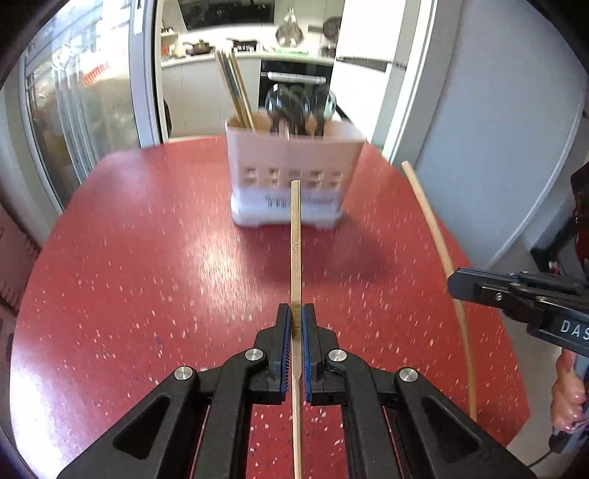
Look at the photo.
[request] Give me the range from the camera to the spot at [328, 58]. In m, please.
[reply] 1.322 m.
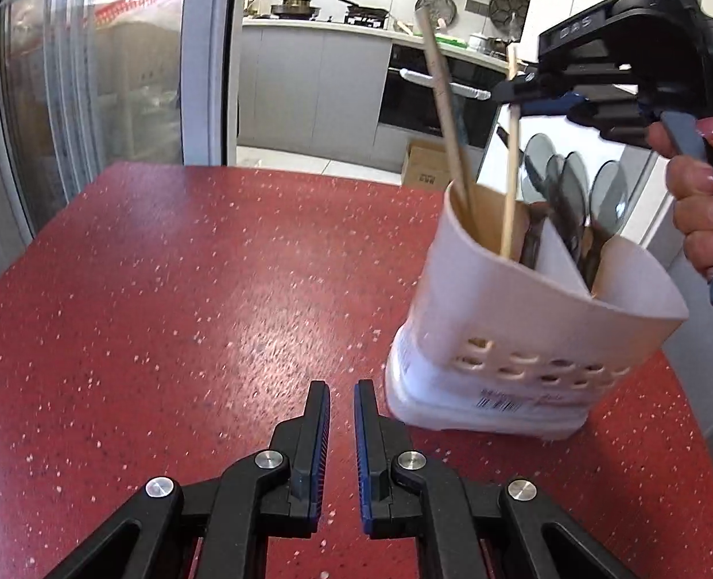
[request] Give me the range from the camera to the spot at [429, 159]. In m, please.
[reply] 1.651 m.
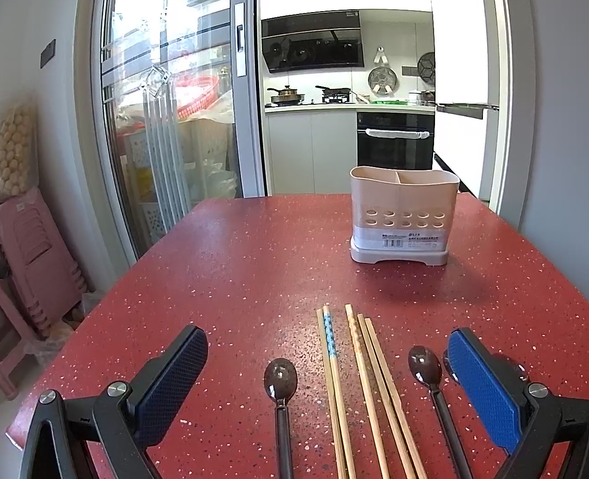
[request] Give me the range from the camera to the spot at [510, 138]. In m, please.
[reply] 0.479 m.
